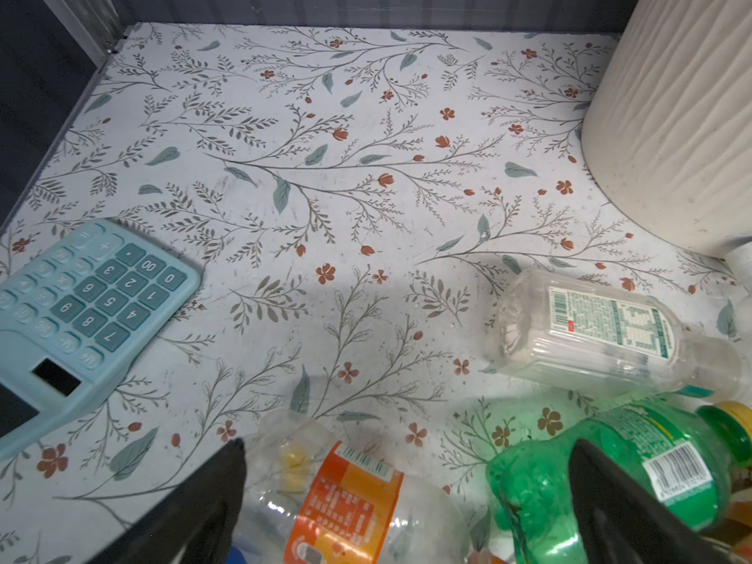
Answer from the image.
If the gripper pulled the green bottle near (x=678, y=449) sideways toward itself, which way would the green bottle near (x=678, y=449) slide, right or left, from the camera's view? left
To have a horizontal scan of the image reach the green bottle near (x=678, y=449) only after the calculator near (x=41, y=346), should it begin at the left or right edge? left
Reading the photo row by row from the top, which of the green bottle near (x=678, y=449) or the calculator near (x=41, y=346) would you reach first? the calculator
